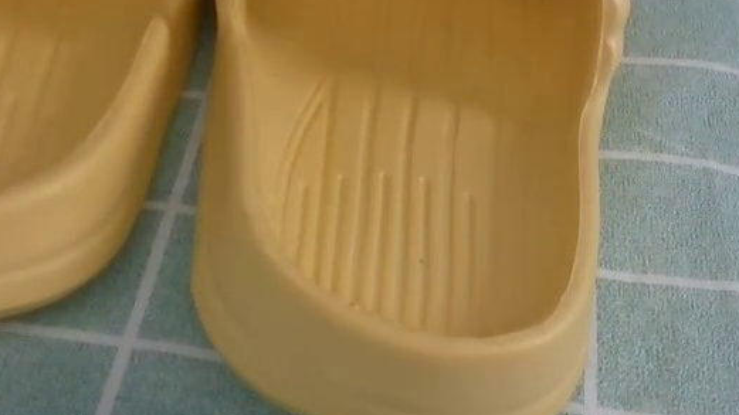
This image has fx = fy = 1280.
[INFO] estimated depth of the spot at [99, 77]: 11.6 inches
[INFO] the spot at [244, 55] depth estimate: 11.3 inches
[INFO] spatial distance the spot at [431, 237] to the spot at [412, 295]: 0.7 inches
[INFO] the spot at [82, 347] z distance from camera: 10.3 inches
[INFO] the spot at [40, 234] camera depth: 9.6 inches
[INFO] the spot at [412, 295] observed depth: 10.2 inches
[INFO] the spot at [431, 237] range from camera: 10.7 inches
